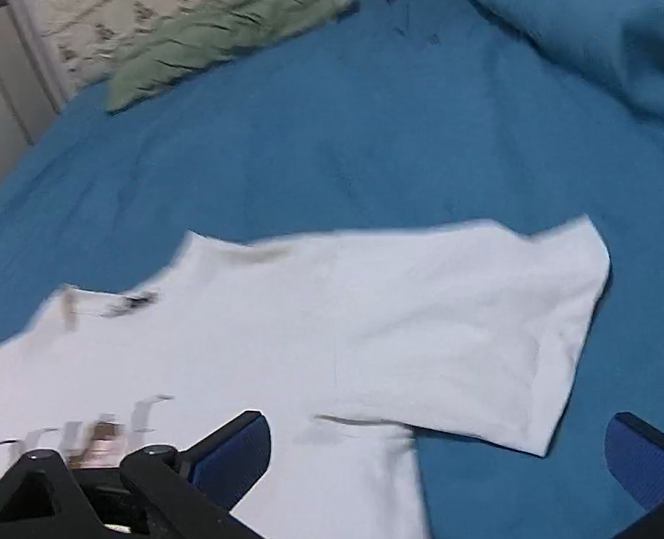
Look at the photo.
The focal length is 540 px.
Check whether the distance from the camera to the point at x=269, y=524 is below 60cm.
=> Yes.
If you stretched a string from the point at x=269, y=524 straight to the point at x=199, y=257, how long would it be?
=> Around 26.7cm.
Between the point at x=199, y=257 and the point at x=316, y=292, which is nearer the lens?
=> The point at x=316, y=292.
